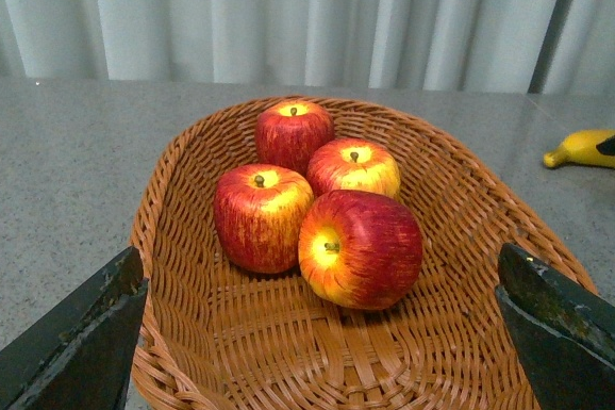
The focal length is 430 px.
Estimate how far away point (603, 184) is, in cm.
41.6
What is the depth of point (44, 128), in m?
0.506
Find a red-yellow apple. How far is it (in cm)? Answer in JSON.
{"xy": [361, 245], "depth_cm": 22.0}
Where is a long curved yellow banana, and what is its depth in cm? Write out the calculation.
Location: (576, 149)
Endpoints: (579, 131), (579, 163)
Size in pixels = 163 − 131 = 32 px
True size ≈ 3.5 cm
Distance = focal length × true size / size in pixels = 430 × 3.5 / 32 = 47.0 cm
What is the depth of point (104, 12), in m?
0.612
